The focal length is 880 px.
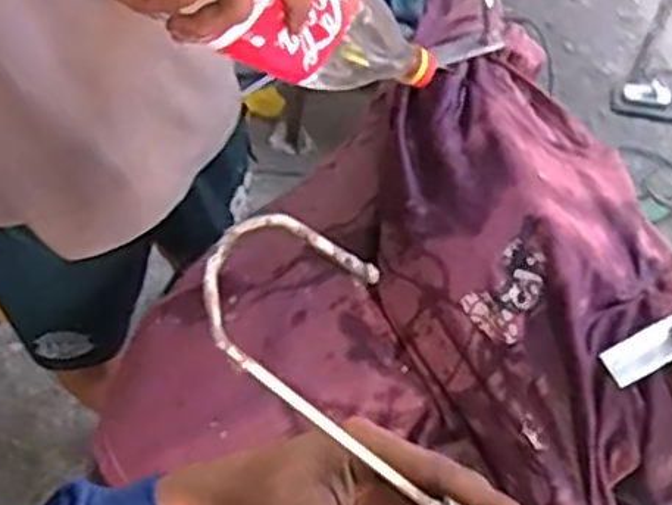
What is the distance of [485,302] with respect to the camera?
66.1cm

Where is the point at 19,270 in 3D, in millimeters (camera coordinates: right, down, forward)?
(-347, 19, 965)

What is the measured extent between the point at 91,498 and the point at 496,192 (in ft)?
1.237

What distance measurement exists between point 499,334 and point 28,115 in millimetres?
491

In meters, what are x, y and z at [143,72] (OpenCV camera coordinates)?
(-0.182, -0.169, 0.831)

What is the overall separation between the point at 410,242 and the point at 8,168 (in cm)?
42.4

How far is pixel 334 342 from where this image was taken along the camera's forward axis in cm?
76.3

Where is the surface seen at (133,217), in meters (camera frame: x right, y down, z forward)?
(-0.209, -0.036, 0.908)

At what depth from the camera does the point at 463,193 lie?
0.685 meters

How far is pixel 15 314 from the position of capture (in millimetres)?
1032

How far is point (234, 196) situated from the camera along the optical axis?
1.186m

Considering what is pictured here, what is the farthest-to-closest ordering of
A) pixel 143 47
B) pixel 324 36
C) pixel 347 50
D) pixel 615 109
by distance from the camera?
1. pixel 615 109
2. pixel 143 47
3. pixel 347 50
4. pixel 324 36

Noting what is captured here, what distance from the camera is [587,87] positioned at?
2.291 m

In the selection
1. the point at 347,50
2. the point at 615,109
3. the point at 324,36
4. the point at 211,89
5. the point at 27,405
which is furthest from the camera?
the point at 615,109

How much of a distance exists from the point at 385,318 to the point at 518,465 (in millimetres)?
163

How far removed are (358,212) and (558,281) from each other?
0.239m

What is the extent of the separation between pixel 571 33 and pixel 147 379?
1831mm

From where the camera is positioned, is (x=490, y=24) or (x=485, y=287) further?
(x=490, y=24)

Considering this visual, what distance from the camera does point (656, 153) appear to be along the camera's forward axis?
7.012ft

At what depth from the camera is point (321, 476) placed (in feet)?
1.300

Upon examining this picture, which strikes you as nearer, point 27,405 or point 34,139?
point 34,139

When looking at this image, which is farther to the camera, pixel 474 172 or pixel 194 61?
pixel 194 61

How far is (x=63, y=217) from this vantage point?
0.897 meters
